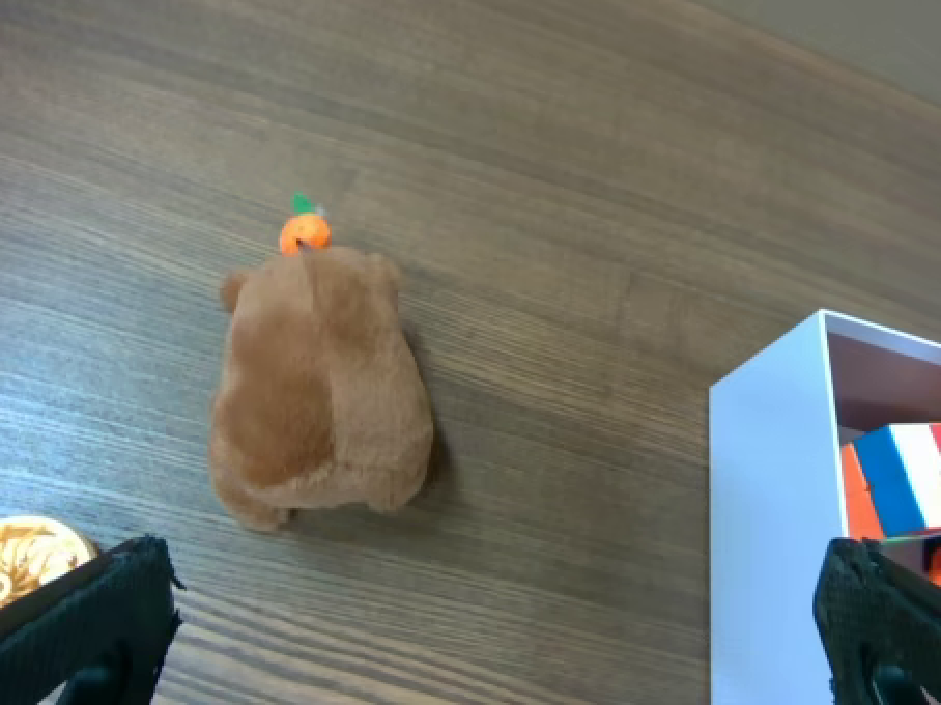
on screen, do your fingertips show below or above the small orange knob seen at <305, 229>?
below
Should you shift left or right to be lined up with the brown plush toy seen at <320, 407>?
left
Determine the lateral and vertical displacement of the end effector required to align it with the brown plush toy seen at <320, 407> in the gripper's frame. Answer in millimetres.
57 millimetres to the left, 45 millimetres down
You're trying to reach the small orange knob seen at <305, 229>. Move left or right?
left
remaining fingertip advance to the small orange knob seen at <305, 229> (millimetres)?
204 millimetres
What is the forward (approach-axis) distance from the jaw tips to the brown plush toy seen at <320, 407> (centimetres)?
11 centimetres
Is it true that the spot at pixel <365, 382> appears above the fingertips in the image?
yes
